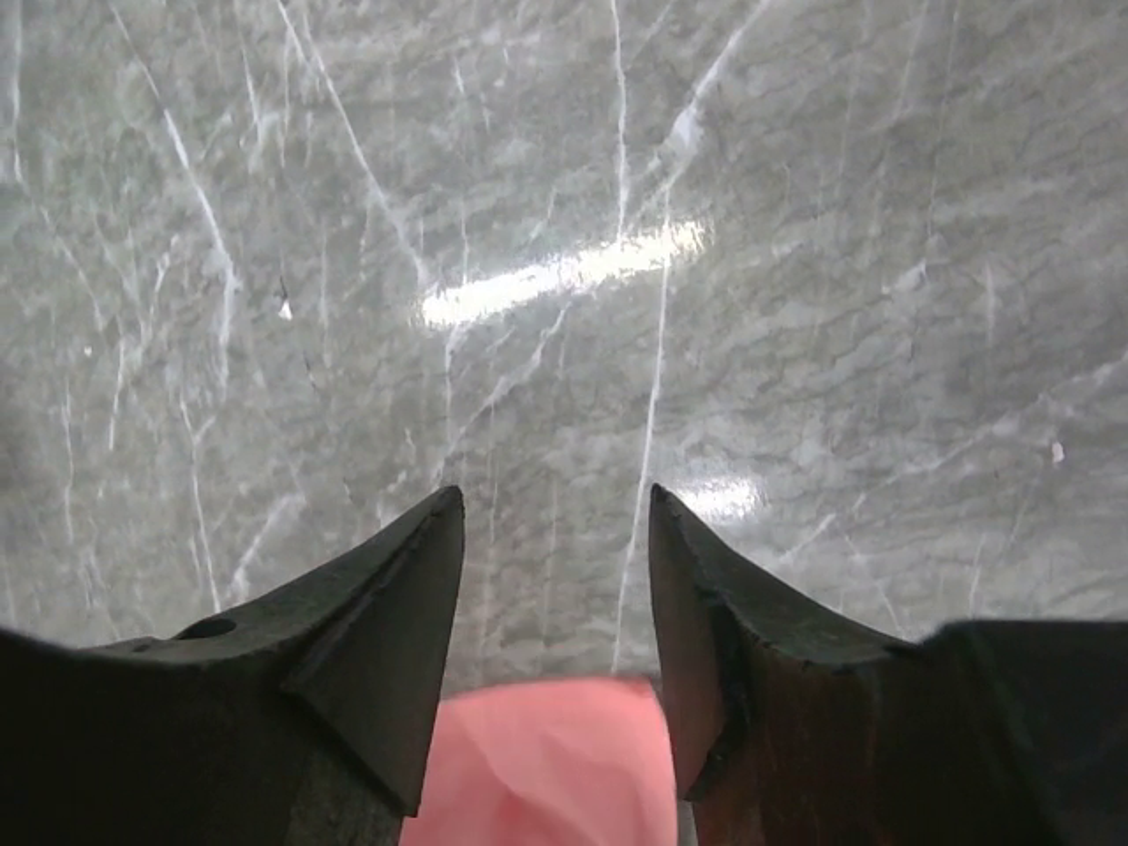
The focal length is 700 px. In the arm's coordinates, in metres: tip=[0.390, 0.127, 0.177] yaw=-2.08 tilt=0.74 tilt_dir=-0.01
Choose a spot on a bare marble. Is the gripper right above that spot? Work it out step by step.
Bare marble: at (781, 259)
Spot straight below the gripper: (723, 377)
Gap right in the image ≈ 0.022 m
Gap up in the image ≈ 0.049 m
Image right, in the arm's axes = (cos(yaw), sin(yaw)) = (cos(-2.08), sin(-2.08)) = (-0.487, -0.873)
Image up, in the arm's axes = (-sin(yaw), cos(yaw)) = (0.873, -0.487)
Move = gap right × image right + gap up × image up = 0.022 × (-0.487, -0.873) + 0.049 × (0.873, -0.487) = (0.032, -0.043) m
New position = tip + move = (0.390, 0.127) + (0.032, -0.043) = (0.422, 0.084) m
Length of the move = √(0.032² + (-0.043)²) = 0.054 m
Lined up (within 0.02 m)? 0.054 ≥ 0.02, so no
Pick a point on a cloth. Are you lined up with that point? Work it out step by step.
Cloth: at (561, 762)
Spot straight below the gripper: (723, 377)
Gap right in the image ≈ -0.078 m
Gap up in the image ≈ -0.222 m
Image right, in the arm's axes = (cos(yaw), sin(yaw)) = (cos(-2.08), sin(-2.08)) = (-0.487, -0.873)
Image up, in the arm's axes = (-sin(yaw), cos(yaw)) = (0.873, -0.487)
Move = gap right × image right + gap up × image up = -0.078 × (-0.487, -0.873) + (-0.222) × (0.873, -0.487) = (-0.156, 0.176) m
New position = tip + move = (0.390, 0.127) + (-0.156, 0.176) = (0.234, 0.303) m
Length of the move = √((-0.156)² + 0.176²) = 0.235 m
Lined up (within 0.02 m)? 0.235 ≥ 0.02, so no
